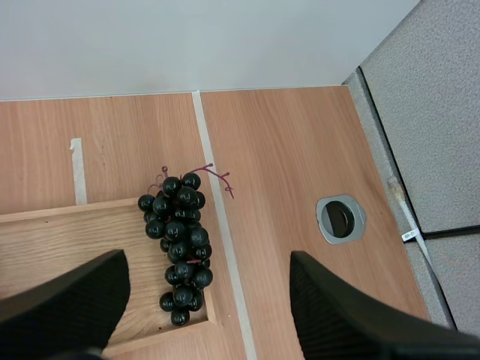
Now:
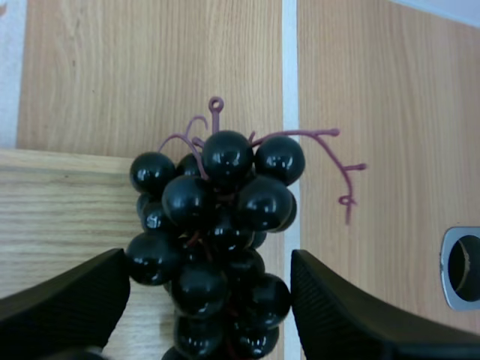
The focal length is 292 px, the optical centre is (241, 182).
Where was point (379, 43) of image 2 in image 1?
[253, 112]
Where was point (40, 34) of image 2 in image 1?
[89, 156]
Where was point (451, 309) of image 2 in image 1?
[331, 244]
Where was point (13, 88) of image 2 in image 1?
[82, 180]
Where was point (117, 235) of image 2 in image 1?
[136, 232]
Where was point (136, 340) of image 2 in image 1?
[153, 278]
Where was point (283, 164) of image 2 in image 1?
[191, 182]
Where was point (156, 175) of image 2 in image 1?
[148, 202]
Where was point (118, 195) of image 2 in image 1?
[133, 215]
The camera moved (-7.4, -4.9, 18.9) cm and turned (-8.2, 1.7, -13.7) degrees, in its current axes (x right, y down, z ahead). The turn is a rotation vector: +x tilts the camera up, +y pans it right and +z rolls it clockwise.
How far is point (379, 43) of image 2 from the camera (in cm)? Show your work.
In image 1: (253, 112)
Lens distortion: small
Without the rotation = (253, 112) rotated by (8.2, -1.7, 13.7) degrees = (267, 71)
Disparity in x = 267 - 379 = -112 px
Pixels from centre = 267 - 241 = 26 px
Depth = (focal length * move right - pixels from centre * move ahead) / disparity = (292 * (-7.4) - 26 * 18.9) / (-112) = (-2160.8 - 491.4) / (-112) = -2652.2 / (-112) = 23.7 cm
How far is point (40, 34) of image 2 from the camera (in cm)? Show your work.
In image 1: (89, 156)
Lens distortion: small
Without the rotation = (89, 156) rotated by (8.2, -1.7, 13.7) degrees = (89, 74)
Disparity in x = 89 - 40 = 49 px
Pixels from centre = 89 - 241 = -152 px
Depth = (focal length * move right - pixels from centre * move ahead) / disparity = (292 * (-7.4) - (-152) * 18.9) / 49 = (-2160.8 - (-2872.8)) / 49 = 712 / 49 = 14.5 cm
